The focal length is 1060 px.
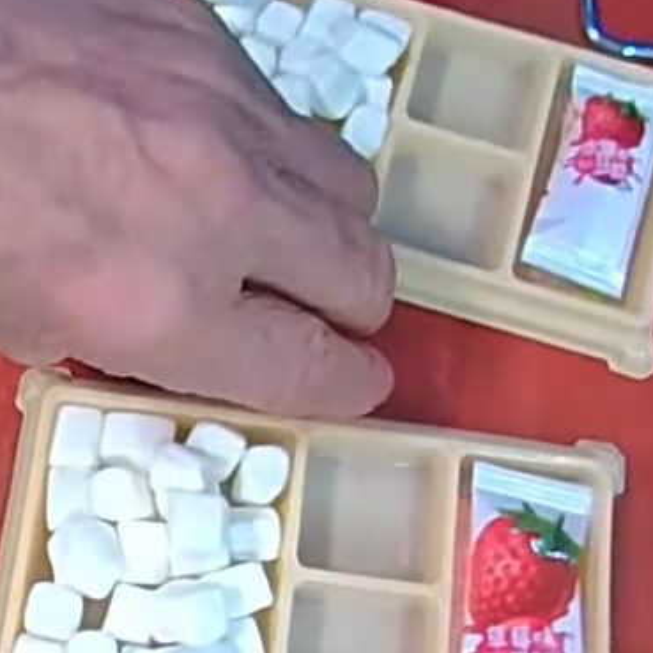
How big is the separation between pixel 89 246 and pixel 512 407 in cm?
12.7

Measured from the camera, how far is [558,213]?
0.868 ft

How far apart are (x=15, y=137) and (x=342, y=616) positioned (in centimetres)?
12.5

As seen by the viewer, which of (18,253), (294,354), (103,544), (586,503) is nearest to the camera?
(18,253)

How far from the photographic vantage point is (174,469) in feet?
0.713

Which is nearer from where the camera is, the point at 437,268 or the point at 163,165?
the point at 163,165

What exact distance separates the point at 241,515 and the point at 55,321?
0.238 feet

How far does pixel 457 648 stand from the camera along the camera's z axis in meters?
0.223

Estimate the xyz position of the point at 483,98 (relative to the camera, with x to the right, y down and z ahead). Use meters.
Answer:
(0.040, -0.058, 0.289)

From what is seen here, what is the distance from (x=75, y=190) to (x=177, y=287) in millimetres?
23

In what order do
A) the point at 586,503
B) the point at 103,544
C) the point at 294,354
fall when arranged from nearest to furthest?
the point at 294,354
the point at 103,544
the point at 586,503

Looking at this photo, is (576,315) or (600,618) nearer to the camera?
(600,618)

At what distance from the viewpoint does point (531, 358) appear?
10.33 inches

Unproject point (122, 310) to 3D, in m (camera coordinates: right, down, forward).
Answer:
(-0.033, -0.003, 0.168)

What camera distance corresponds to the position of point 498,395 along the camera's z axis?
0.850 ft

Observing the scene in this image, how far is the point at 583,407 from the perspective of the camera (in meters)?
0.262

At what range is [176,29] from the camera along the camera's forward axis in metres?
0.187

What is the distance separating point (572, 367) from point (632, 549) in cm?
4.5

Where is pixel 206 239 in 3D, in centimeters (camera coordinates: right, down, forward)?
(-1.9, -1.4, 17.0)

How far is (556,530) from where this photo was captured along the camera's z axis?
0.773 feet

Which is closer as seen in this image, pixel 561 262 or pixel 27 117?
pixel 27 117

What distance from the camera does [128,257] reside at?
166mm

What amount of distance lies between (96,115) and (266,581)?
0.350 feet
